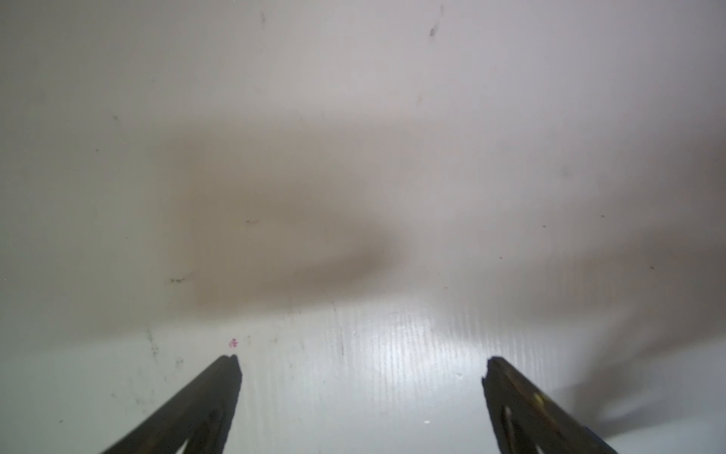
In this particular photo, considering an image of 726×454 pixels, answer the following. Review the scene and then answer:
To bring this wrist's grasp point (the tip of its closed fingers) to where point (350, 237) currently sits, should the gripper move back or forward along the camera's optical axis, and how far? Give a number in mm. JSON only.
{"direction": "forward", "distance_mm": 45}

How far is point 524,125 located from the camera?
5.99 inches

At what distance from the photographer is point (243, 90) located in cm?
12.9

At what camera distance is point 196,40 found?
12.4cm

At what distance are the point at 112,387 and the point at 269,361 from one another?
77 millimetres

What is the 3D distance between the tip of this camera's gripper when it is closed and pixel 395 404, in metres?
0.076

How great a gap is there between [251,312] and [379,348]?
74mm

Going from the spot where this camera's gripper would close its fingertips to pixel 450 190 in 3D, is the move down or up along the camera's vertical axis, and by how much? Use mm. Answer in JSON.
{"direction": "up", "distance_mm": 69}

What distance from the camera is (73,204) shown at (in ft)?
0.394

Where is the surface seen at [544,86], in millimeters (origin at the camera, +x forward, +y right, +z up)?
(153, 111, 79)

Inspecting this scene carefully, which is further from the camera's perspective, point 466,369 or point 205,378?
point 466,369

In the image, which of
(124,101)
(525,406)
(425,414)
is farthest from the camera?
(425,414)

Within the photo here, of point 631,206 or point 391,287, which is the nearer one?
point 391,287

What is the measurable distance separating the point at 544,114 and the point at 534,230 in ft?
0.219

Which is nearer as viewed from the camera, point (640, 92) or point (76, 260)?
point (76, 260)

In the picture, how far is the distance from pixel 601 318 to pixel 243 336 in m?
0.226

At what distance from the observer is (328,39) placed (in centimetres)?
13.3

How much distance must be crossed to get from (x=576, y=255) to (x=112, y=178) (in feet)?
0.868

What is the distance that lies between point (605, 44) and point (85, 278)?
31.7cm

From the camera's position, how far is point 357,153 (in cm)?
13.9

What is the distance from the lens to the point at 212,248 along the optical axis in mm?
131

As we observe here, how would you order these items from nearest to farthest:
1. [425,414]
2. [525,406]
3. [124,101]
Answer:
[525,406]
[124,101]
[425,414]

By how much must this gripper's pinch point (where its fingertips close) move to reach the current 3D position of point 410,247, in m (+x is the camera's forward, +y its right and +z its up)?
(0.051, 0.028, 0.039)

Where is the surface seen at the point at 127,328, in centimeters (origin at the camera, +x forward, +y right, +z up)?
(12.7, -11.7, -4.8)

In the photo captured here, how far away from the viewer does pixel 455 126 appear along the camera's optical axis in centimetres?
14.6

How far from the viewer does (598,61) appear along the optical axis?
158 mm

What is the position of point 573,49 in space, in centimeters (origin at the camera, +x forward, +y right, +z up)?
(15.5, 13.0, 10.1)
